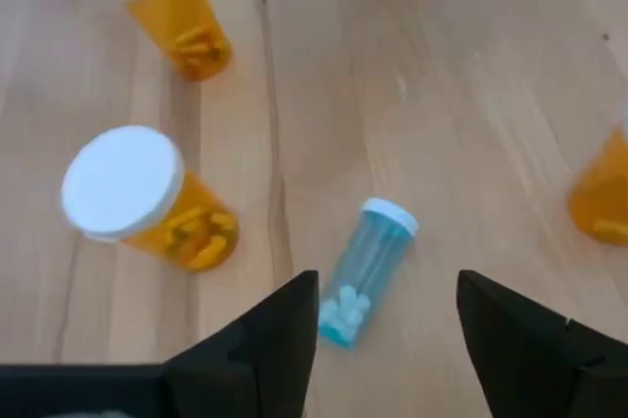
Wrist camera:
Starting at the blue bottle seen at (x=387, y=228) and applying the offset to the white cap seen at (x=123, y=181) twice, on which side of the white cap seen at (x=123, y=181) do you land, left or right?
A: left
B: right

A: left

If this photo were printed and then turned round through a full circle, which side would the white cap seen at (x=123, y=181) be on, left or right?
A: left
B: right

A: left

